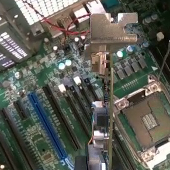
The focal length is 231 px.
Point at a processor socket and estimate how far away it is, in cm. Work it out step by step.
Position in the image: (149, 124)
Edges: (140, 101), (161, 142)
Apparent size = sqrt((161 - 140)**2 + (142 - 101)**2) = 46 px
Physical size ~ 5.7 cm
Depth = focal length * physical size / apparent size = 231 * 5.7 / 46 = 28.6 cm
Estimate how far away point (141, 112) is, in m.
0.29
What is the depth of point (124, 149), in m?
0.28
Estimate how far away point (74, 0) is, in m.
0.25
